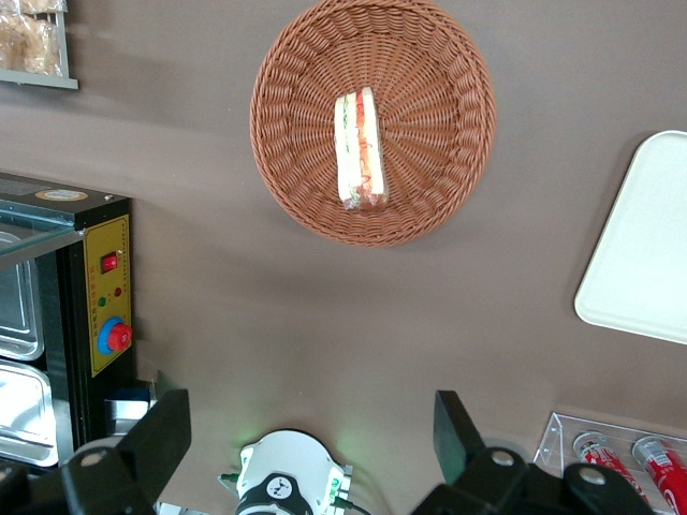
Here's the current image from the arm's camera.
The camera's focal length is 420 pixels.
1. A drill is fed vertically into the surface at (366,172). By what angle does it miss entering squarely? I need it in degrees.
36
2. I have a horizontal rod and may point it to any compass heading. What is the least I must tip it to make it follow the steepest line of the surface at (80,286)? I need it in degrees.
73
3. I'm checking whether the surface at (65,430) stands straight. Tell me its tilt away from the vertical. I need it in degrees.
86
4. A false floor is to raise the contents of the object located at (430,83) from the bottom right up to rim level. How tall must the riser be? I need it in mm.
48
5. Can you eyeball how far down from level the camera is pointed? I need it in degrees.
70
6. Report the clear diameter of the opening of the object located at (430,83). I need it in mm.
274
